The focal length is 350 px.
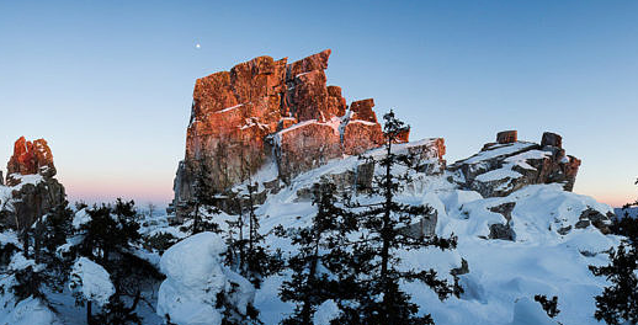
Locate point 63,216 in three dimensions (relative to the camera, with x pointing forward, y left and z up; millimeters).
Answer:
(23850, 19669, -4083)

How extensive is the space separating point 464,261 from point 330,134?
4918cm

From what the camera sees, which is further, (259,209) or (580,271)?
(259,209)

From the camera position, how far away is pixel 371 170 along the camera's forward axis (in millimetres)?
60213

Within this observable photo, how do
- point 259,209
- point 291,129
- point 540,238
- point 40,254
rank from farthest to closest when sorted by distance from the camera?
point 291,129 > point 259,209 > point 540,238 > point 40,254

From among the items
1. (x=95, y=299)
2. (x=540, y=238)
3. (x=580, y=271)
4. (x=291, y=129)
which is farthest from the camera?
(x=291, y=129)

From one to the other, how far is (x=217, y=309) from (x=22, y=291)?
1098 cm

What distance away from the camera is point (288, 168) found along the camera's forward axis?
75.2m

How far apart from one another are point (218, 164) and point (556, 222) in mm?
60804

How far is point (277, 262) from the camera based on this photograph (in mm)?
12984

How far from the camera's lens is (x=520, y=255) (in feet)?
125

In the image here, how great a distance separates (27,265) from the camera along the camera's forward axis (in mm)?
14455

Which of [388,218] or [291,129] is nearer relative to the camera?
[388,218]

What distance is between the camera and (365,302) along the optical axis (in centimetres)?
1092

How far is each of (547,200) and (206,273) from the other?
54850 mm

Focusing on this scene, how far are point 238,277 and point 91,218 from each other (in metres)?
9.12

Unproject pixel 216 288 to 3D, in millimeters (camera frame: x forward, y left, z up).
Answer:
(11926, 3811, -4615)

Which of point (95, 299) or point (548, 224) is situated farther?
point (548, 224)

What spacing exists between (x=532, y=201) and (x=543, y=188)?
5.54 m

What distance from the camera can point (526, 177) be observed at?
208ft

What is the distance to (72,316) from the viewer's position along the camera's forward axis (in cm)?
1919

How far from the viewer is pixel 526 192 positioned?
58.5 metres

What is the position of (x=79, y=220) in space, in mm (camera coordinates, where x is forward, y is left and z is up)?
(16224, 12472, -3020)
